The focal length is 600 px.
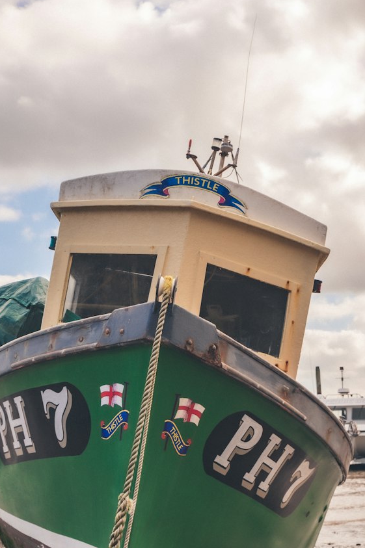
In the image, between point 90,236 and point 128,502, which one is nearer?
point 128,502

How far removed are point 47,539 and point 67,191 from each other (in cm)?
275

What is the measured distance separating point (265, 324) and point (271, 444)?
1236 millimetres

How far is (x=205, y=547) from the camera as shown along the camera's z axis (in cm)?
362

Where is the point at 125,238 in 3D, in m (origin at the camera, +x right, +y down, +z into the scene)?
(-0.45, -0.27, 4.66)

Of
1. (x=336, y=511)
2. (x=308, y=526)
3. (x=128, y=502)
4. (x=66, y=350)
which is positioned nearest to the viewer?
(x=128, y=502)

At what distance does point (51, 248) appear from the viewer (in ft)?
16.9

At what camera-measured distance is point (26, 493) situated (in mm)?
4093

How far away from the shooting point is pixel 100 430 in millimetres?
3355

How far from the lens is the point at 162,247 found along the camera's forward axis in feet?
14.7

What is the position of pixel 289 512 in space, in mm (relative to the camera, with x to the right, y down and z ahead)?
(746, 1674, 4151)

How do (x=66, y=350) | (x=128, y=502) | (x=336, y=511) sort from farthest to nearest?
(x=336, y=511), (x=66, y=350), (x=128, y=502)

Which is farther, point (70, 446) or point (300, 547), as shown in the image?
point (300, 547)

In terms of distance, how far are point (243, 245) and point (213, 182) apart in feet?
1.78

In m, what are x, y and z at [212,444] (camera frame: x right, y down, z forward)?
(0.17, 0.99, 3.44)

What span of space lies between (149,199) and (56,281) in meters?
1.03

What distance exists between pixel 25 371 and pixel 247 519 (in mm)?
1729

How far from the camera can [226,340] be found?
11.1ft

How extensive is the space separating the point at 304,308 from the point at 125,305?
152 cm

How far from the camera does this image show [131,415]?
3.18 meters

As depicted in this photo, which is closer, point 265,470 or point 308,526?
point 265,470

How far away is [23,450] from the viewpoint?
4.03 metres

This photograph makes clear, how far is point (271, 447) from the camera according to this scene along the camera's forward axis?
3724mm
